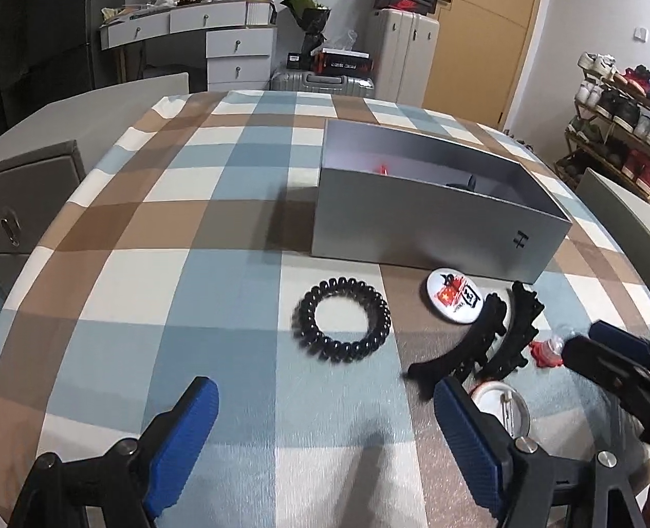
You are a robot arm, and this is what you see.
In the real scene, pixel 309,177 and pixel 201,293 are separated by 15.9 cm, point to point.
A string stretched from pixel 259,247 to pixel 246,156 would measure 15.0 cm.
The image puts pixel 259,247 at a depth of 20.8 cm.
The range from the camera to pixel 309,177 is 28.7 cm.
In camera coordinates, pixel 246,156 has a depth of 31.2 cm.
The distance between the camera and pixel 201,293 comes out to 17.5 cm.
